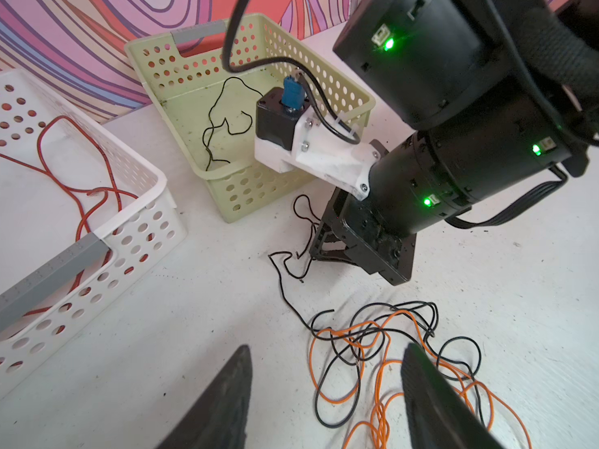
Nudging the white basket located at column 7, row 219 so it sits further from the image's vertical centre line means moving it which way, right or left? left
From the wrist camera's view, on which side of the gripper, left or right, could another object sit while sharing the wall-side handle located at column 7, row 307's side? left
Which side of centre, left or right, is the only one the part of the white basket located at column 7, row 219 is absent from? right
